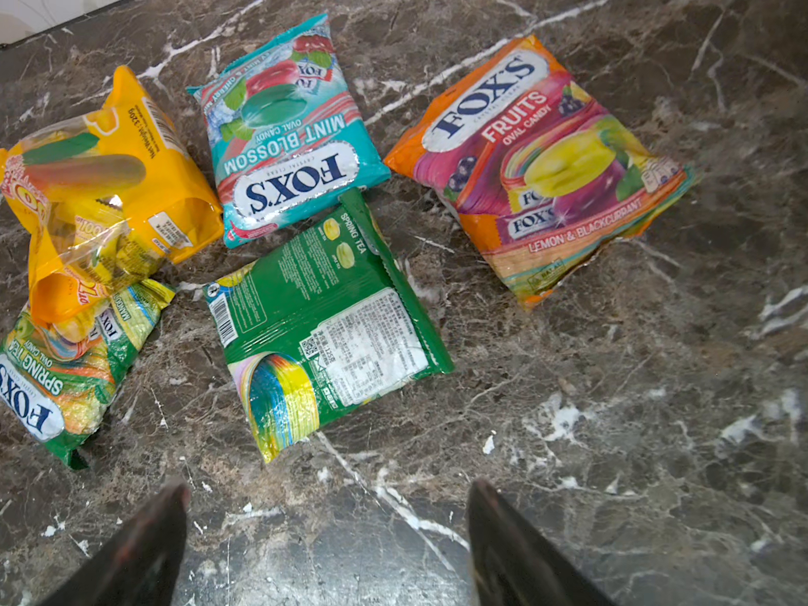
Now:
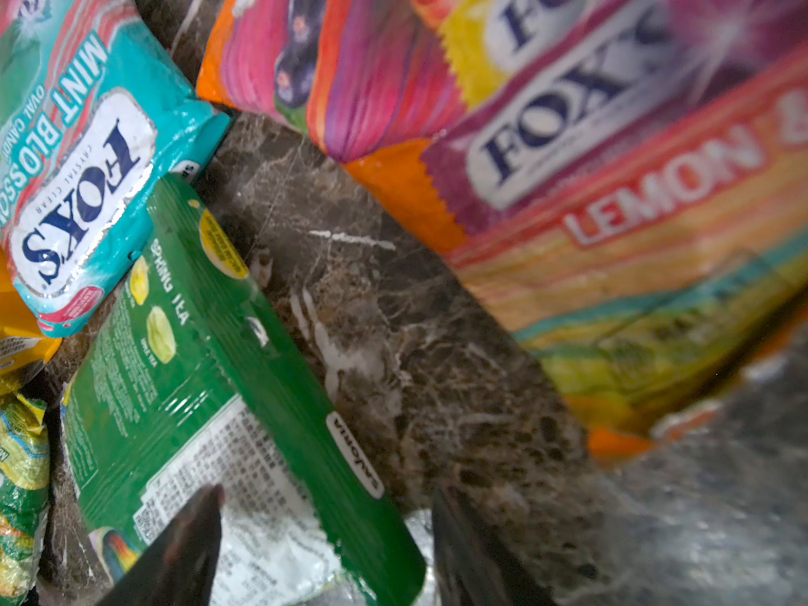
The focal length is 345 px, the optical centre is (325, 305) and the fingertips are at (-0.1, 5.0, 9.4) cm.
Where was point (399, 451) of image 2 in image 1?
[439, 332]
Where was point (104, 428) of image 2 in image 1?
[287, 296]
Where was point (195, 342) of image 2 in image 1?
[368, 261]
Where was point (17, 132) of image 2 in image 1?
[273, 133]
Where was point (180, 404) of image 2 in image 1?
[354, 287]
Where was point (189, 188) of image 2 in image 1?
[362, 197]
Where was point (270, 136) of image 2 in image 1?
[402, 190]
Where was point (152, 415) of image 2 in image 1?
[333, 290]
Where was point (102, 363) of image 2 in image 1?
[292, 263]
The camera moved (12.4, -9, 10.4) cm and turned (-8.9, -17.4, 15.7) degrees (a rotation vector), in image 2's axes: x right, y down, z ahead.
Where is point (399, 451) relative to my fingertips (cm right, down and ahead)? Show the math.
Same point in image 1: (439, 332)
Lens distortion: small
With the camera's turn undone = (439, 332) rotated by (8.9, 17.4, -15.7) degrees = (569, 225)
Shift in y = 225 − 451 = -226 px
Pixels from centre = 225 − 305 = -80 px
Depth = (focal length × move down − pixels from centre × move ahead) ÷ shift = (345 × (-9) − (-80) × 10.4) ÷ (-226) = (-3105 − (-832)) ÷ (-226) = -2273 ÷ (-226) = 10.1 cm
Right of the camera ≈ 2.1 cm
Down from the camera ≈ 4.0 cm
From the fingertips = (right, down, depth) − fingertips = (2.1, 4.0, 10.1) − (-0.1, 5.0, 9.4) = (2.2, -1.0, 0.7) cm
Would the fingertips close on that exact spot? maybe
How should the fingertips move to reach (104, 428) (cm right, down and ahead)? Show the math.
Same point in image 1: (287, 296)
Lens distortion: small
With the camera's turn undone = (287, 296) rotated by (8.9, 17.4, -15.7) degrees = (383, 238)
Shift in x = 383 − 104 = 279 px
Pixels from centre = 383 − 325 = 58 px
Depth = (focal length × move right − pixels from centre × move ahead) ÷ shift = (345 × 12.4 − 58 × 10.4) ÷ 279 = (4278 − 603.2) ÷ 279 = 3674.8 ÷ 279 = 13.2 cm
Right of the camera ≈ -8.5 cm
Down from the camera ≈ 4.4 cm
From the fingertips = (right, down, depth) − fingertips = (-8.5, 4.4, 13.2) − (-0.1, 5.0, 9.4) = (-8.4, -0.6, 3.8) cm
Would the fingertips close on that exact spot? no
